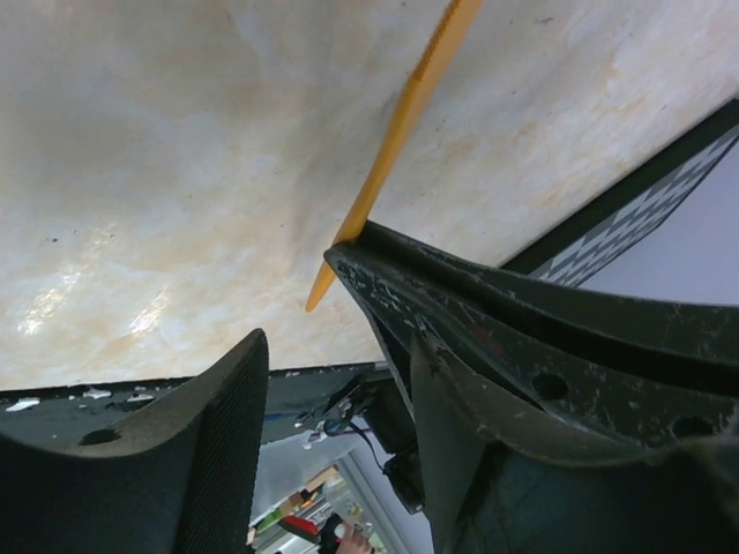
Operator: Should the TCP slide left or right to align with the checkered board at (632, 208)?
1) left
2) right
Robot: 2
Operator: Robot, how far forward along the tool axis is the checkered board at (632, 208) from your fingertips?
1) 26.9 centimeters
2) 51.1 centimeters
Robot: 1
